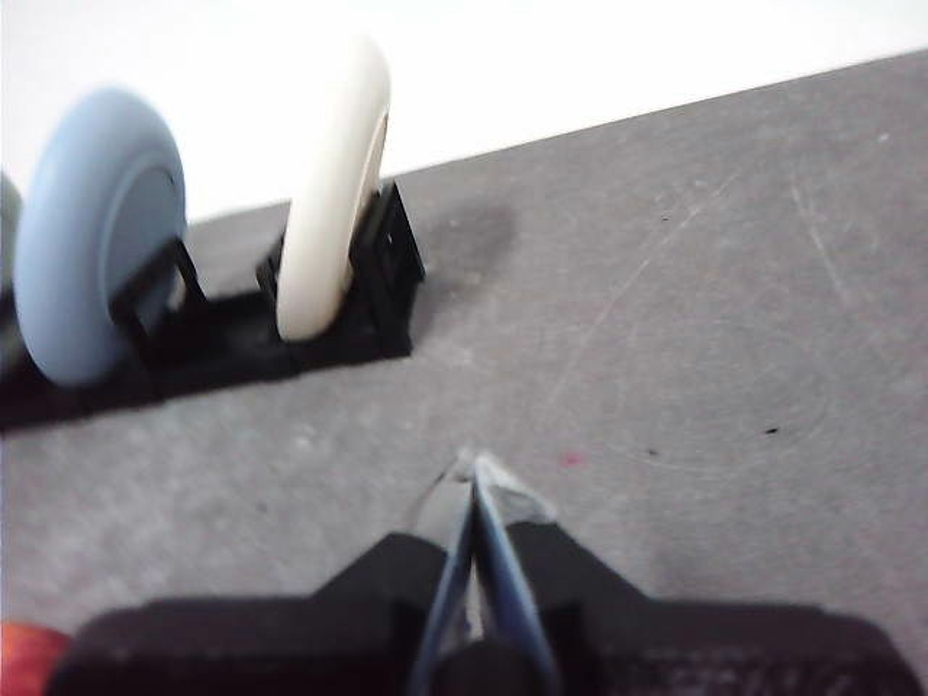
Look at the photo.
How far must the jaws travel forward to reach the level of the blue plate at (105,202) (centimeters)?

27.0 cm.

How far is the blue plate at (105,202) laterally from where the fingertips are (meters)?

0.213 m left.

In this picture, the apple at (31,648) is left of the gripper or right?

Left.

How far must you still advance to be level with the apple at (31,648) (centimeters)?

7.8 cm.

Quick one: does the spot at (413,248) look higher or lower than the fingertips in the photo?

Higher.

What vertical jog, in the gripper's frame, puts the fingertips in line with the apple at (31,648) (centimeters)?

12.9 cm down.

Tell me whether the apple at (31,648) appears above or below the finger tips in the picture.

Below.

